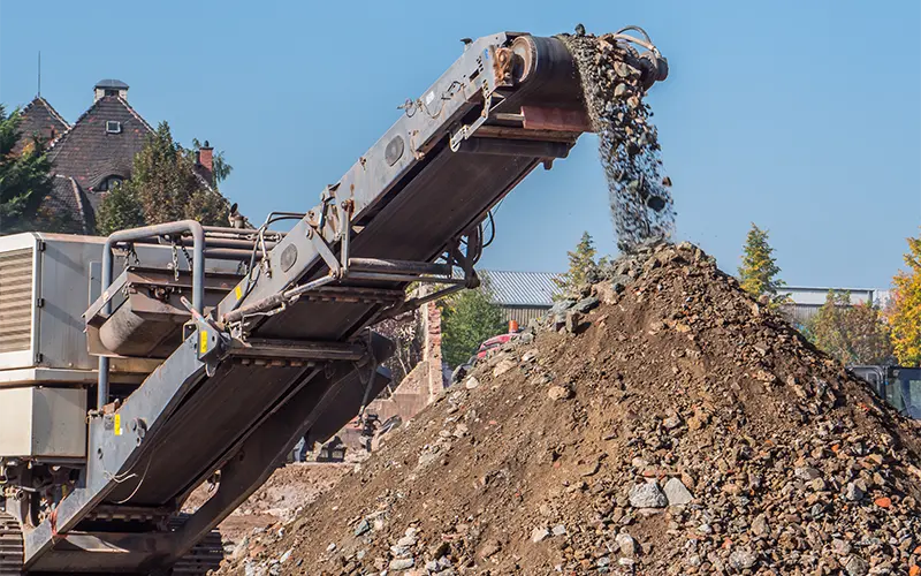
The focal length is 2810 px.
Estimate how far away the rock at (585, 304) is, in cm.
1992.2
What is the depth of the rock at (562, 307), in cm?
2078.1
